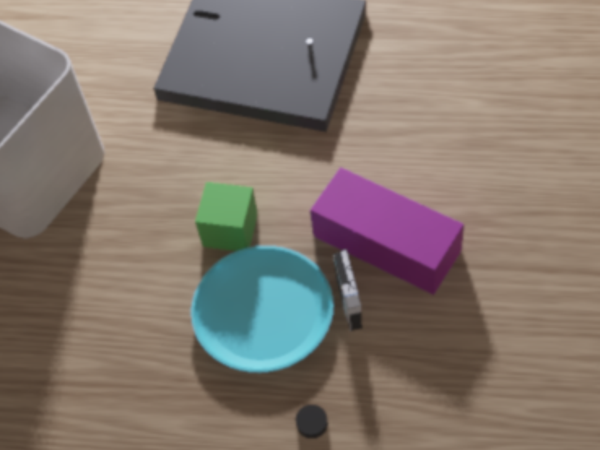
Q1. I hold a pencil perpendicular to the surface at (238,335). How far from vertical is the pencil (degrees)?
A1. approximately 0°

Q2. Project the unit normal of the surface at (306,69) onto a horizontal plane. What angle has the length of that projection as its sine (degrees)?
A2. approximately 0°

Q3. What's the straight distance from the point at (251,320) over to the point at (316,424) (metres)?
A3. approximately 0.135 meters

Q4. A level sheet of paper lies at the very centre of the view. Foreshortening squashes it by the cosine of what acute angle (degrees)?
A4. approximately 32°

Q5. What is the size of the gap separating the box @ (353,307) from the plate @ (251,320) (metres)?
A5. approximately 0.009 meters

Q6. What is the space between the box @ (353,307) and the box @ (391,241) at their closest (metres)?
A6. approximately 0.022 meters

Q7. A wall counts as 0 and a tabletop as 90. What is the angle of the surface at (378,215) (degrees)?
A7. approximately 90°

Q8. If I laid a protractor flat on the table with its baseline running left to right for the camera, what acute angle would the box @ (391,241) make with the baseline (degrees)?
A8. approximately 32°

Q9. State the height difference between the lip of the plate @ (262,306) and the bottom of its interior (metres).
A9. approximately 0.012 meters

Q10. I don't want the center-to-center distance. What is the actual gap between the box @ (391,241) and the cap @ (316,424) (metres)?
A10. approximately 0.165 meters

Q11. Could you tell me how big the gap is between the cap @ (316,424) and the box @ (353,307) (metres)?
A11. approximately 0.089 meters

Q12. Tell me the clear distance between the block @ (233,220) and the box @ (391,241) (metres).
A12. approximately 0.063 meters

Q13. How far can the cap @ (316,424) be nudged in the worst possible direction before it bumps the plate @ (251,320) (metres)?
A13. approximately 0.044 meters

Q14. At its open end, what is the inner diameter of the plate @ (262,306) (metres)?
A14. approximately 0.136 meters

